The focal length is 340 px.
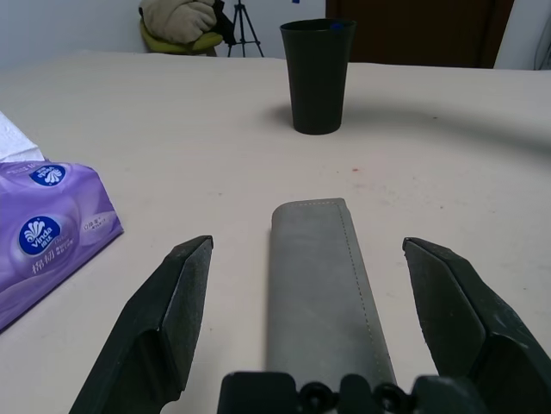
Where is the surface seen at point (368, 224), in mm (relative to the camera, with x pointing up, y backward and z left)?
(-12, -268, -73)

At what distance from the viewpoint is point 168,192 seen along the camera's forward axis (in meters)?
0.33

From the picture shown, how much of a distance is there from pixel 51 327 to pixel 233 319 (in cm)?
11.6

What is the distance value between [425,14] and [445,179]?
199.1 centimetres

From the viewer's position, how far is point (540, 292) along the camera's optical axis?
0.20 metres

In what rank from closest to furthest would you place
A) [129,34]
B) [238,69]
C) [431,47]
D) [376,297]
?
[376,297] < [238,69] < [129,34] < [431,47]

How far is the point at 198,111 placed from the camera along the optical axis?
0.51 meters

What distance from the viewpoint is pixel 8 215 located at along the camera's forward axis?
203 millimetres

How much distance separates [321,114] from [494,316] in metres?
0.34

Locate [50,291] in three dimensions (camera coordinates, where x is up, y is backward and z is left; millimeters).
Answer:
(-58, -232, 159)

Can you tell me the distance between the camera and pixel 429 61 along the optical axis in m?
1.98

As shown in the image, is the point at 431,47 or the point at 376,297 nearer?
the point at 376,297

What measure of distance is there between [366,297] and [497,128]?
0.32 meters

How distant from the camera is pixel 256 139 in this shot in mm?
413

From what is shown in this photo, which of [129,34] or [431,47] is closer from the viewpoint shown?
[129,34]

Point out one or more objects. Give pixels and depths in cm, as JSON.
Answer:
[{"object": "case", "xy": [322, 293], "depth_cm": 18.3}]

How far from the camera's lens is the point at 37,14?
1.22 m

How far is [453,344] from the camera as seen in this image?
0.09 m
